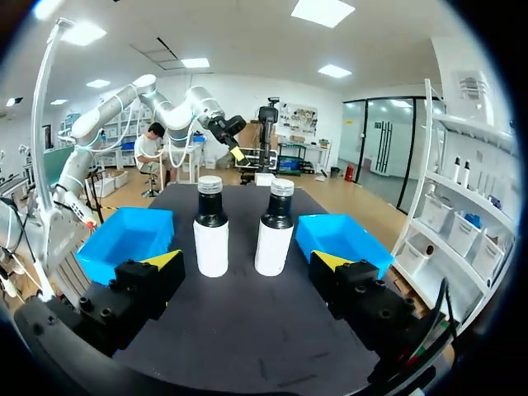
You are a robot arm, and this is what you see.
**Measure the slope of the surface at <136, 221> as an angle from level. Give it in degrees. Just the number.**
85

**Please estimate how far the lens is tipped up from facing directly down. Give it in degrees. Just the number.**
68

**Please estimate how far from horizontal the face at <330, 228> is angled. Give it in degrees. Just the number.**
81

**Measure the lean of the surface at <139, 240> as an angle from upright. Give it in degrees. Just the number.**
89

